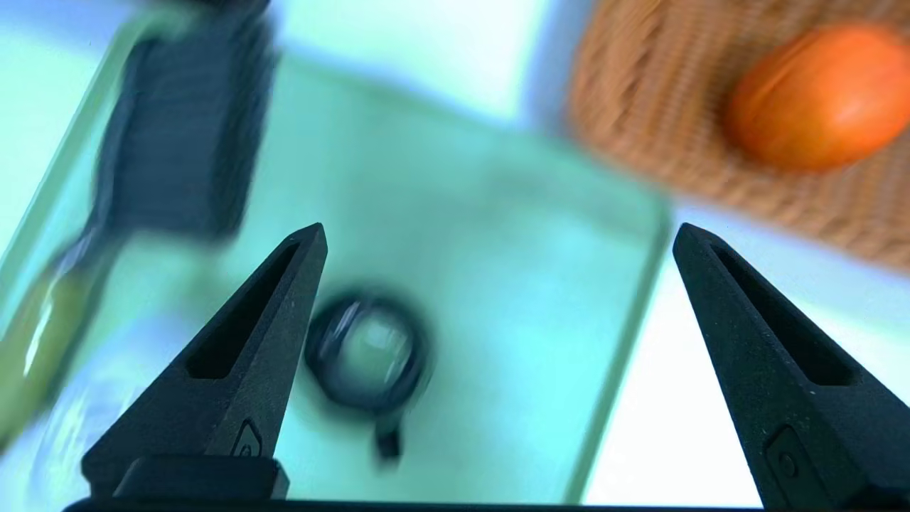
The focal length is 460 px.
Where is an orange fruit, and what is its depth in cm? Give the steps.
Location: (818, 95)
Edges: (813, 31), (820, 171)
Apparent span = sqrt((820 - 813)**2 + (171 - 31)**2) = 140 px
Real span ~ 6.8 cm
Distance = focal length * real span / apparent span = 460 * 6.8 / 140 = 22.3 cm
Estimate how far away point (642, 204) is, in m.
0.29
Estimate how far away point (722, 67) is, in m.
0.29
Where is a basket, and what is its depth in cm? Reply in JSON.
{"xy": [640, 127], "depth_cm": 28.8}
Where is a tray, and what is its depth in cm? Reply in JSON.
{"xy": [498, 178], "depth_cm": 29.5}
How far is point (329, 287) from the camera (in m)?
0.29
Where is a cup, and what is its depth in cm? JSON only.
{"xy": [366, 353], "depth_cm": 28.3}
